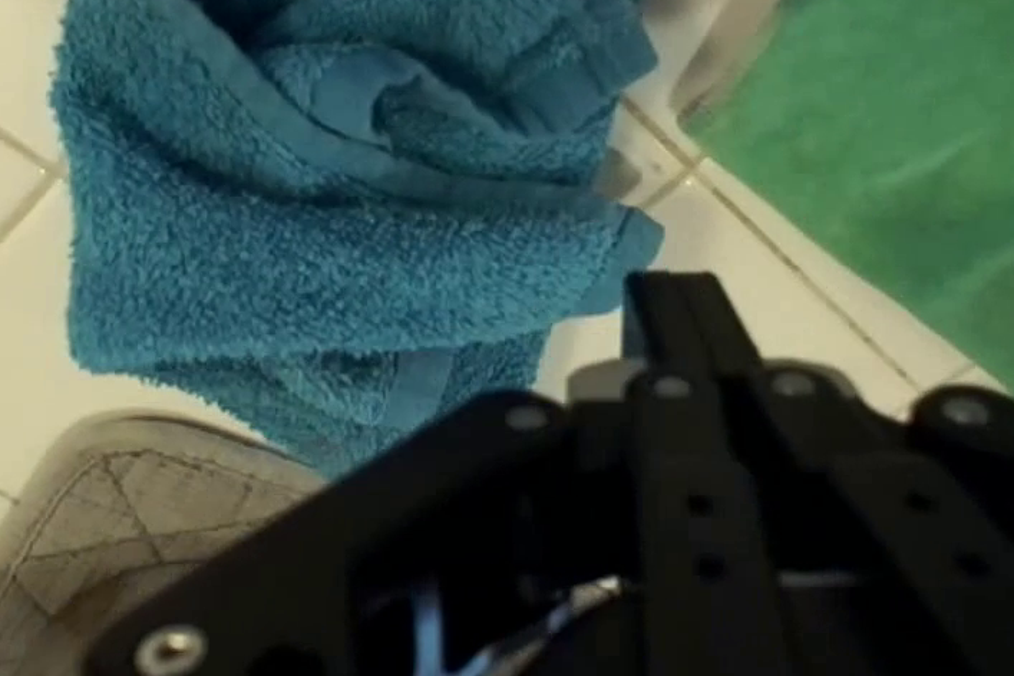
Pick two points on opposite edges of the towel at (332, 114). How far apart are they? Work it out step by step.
True size: about 11.9 cm
Opposite edges: (64, 146), (639, 78)
Size in the image = sqrt((639 - 64)^2 + (146 - 78)^2) = 579 px
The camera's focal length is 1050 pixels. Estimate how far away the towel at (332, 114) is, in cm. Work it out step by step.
Depth = focal length * true size / size in the image = 1050 * 11.9 / 579 = 21.6 cm
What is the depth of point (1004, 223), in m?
0.265
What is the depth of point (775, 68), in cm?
23.6
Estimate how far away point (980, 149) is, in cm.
25.4
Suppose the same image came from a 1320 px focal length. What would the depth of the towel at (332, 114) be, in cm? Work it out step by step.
Depth = focal length * true size / size in the image = 1320 * 11.9 / 579 = 27.1 cm
